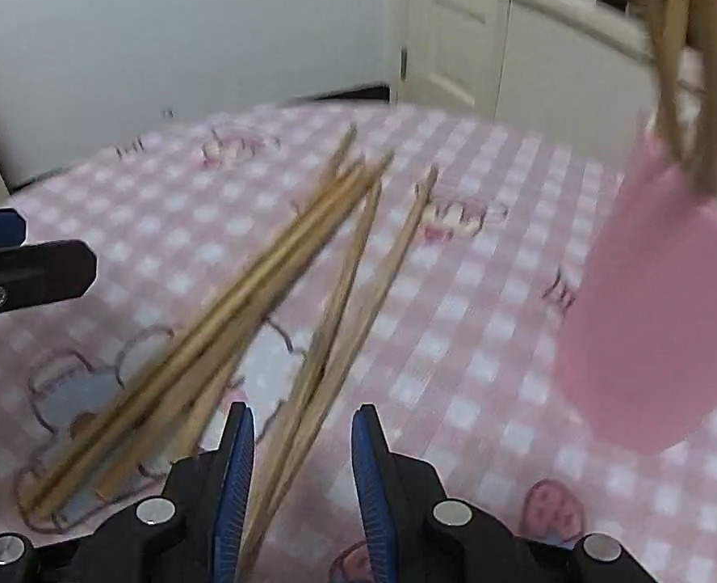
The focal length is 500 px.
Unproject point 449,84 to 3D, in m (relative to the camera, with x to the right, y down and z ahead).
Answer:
(0.294, -0.637, 1.443)

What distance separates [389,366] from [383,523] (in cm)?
12.4

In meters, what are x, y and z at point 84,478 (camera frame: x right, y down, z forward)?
(-0.102, 0.072, 0.159)

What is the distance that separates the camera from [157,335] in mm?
210

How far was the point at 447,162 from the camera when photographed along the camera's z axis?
0.308 meters

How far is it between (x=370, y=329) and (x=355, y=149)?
14.9 cm

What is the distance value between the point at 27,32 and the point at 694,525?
1.613 meters

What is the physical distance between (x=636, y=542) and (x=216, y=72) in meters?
1.600

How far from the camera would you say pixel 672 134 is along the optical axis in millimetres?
109

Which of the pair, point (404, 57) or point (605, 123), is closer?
point (605, 123)

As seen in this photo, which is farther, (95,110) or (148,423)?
(95,110)

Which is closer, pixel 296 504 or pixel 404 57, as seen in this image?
pixel 296 504

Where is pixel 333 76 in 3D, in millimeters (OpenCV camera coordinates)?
(-75, -745, 1623)

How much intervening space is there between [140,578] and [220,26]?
62.03 inches

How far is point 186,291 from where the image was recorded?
0.228m

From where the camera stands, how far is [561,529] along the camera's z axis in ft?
0.508

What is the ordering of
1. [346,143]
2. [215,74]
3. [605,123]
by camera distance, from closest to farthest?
[346,143] → [605,123] → [215,74]

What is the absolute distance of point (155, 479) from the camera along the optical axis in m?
0.164

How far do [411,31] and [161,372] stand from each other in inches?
62.81

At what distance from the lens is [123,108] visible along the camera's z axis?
1.364 meters

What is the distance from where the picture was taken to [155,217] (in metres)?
0.267

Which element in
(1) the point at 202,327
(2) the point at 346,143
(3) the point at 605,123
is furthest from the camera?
(3) the point at 605,123

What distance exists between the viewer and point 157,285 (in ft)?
0.757
